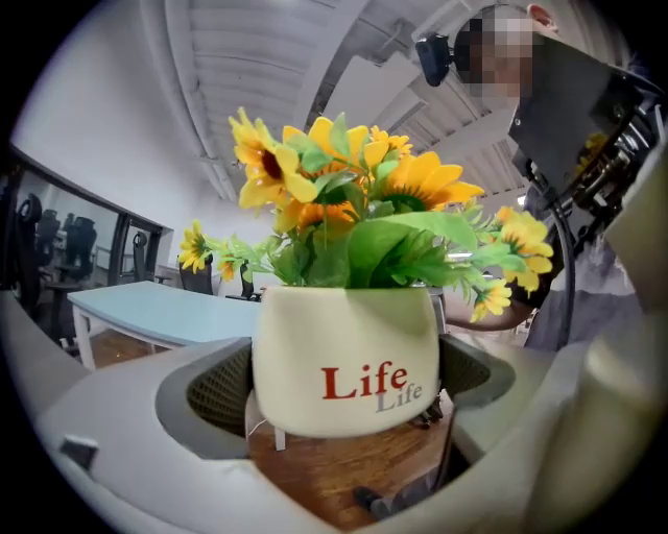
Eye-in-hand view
Point column 413, row 123 is how far from the camera?
[A] 1.37m
[B] 0.65m
[C] 0.31m
=> [A] 1.37m
What is the distance between the camera and point column 438, row 131?
[A] 2.61m
[B] 1.39m
=> [B] 1.39m
what depth is point column 248, row 237 at
[A] 3.23m
[B] 6.62m
[C] 1.57m
[D] 0.77m
=> [A] 3.23m
